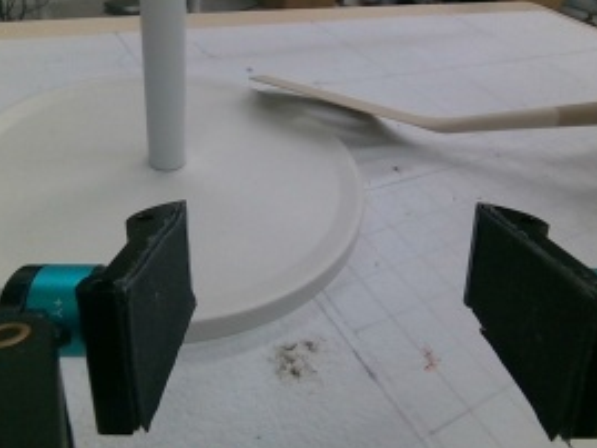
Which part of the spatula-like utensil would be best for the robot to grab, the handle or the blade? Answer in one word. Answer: Handle
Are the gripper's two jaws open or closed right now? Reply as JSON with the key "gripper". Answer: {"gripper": "open"}
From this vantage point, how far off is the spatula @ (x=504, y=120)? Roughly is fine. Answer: about 13 inches
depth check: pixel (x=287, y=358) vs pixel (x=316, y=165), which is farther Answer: pixel (x=316, y=165)
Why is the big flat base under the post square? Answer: The base isn't square; it is round, like a disc.
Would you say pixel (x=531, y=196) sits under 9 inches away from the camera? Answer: no
